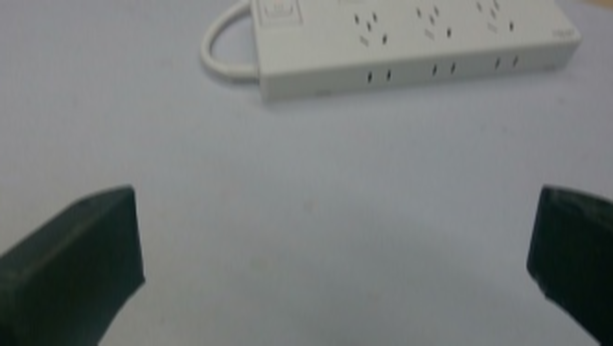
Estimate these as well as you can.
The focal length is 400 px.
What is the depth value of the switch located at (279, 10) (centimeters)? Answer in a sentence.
The distance between the lens and the switch located at (279, 10) is 27.5 centimeters.
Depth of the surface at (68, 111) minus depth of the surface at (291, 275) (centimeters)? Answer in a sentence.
How much farther the surface at (68, 111) is than the surface at (291, 275) from the camera: 5.8 centimeters.
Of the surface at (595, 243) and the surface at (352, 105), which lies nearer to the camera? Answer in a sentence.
Measured from the camera, the closer of the surface at (595, 243) and the surface at (352, 105) is the surface at (595, 243).
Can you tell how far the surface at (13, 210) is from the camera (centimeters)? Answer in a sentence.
From the lens, the surface at (13, 210) is about 21.6 centimeters away.
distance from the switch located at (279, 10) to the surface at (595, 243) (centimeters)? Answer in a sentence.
The surface at (595, 243) lies at a distance from the switch located at (279, 10) of about 24.7 centimeters.
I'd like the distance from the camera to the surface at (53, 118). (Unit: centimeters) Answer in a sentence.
Seen from the camera, the surface at (53, 118) lies at a depth of 25.3 centimeters.
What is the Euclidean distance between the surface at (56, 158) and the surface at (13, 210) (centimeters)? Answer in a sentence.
The vector from the surface at (56, 158) to the surface at (13, 210) has a length of 3.7 centimeters.
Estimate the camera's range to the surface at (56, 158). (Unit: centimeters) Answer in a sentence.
The distance from the camera to the surface at (56, 158) comes out to 23.5 centimeters.
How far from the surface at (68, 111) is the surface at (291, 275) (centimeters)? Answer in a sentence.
The surface at (68, 111) lies at a distance from the surface at (291, 275) of about 18.3 centimeters.
